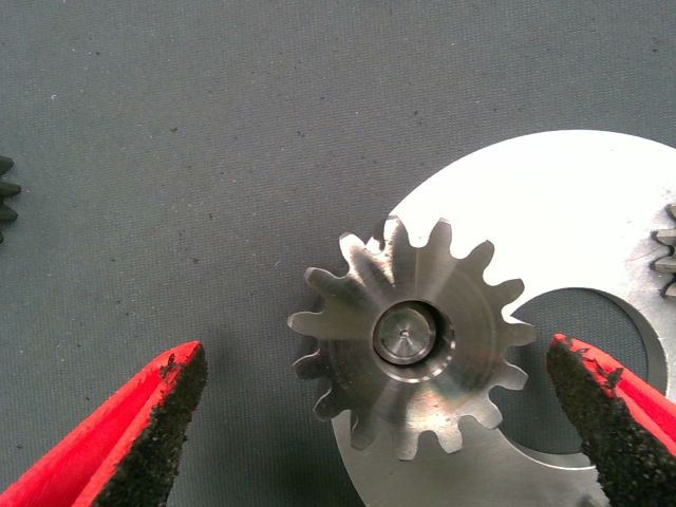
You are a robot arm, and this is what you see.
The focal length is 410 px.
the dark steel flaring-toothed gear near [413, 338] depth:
9 centimetres
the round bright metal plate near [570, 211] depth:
11 centimetres
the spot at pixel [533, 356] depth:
12 centimetres
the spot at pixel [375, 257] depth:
8 centimetres
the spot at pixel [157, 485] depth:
7 centimetres
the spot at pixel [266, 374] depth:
12 centimetres
